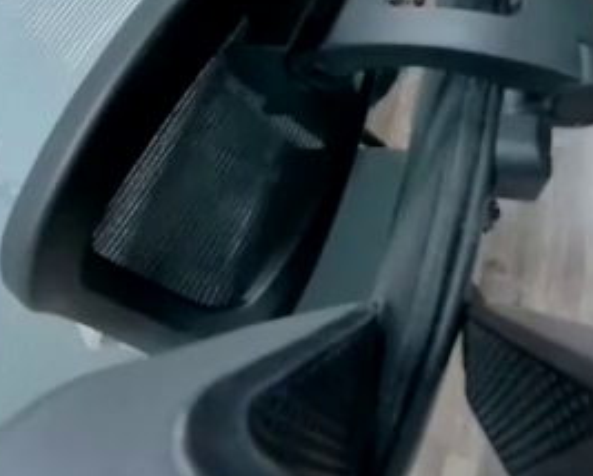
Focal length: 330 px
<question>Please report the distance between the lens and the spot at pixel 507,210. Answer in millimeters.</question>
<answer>About 991 mm.</answer>
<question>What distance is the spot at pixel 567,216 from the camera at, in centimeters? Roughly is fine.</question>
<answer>I'd estimate 83 cm.</answer>
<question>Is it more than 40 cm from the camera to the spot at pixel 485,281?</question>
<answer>yep</answer>
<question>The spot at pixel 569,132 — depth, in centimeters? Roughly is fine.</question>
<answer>Estimated at 86 cm.</answer>
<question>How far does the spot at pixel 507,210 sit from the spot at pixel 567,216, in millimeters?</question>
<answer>Approximately 207 mm.</answer>
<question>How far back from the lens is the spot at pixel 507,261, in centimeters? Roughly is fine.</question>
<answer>Somewhere near 96 cm.</answer>
